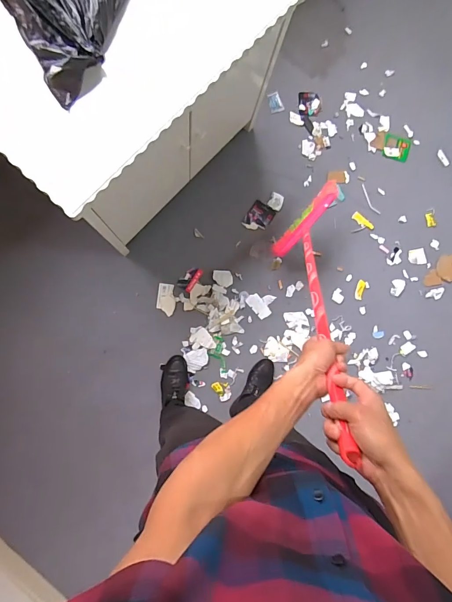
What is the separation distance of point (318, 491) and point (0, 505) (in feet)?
4.78

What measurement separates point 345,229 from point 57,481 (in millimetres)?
1554

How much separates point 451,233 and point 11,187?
180.2 cm

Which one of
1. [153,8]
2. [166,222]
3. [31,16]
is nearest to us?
[31,16]

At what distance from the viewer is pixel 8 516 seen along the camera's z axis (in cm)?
131.6

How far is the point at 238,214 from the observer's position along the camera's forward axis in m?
1.43

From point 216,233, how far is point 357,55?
3.401 feet

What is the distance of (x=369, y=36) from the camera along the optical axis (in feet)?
5.00

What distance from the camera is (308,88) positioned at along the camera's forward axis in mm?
1470

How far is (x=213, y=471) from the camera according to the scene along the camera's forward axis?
0.37m

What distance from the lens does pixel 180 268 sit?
1.39 metres

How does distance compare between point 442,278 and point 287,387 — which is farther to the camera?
point 442,278

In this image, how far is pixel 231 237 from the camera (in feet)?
4.69

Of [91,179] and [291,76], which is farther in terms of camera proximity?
[291,76]

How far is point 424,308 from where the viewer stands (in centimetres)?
150.3

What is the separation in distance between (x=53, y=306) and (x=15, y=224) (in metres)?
0.34

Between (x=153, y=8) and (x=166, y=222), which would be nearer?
(x=153, y=8)

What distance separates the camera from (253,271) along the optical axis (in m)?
1.44

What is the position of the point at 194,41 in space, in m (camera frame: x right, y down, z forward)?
(-0.075, -0.615, 0.823)

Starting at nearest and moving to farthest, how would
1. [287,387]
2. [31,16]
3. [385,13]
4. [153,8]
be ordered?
[287,387] < [31,16] < [153,8] < [385,13]

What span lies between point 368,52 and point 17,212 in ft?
5.33

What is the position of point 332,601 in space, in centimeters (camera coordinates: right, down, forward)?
(7.4, 21.1, 24.4)

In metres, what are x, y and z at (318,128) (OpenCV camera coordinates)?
(0.395, -0.739, 1.486)
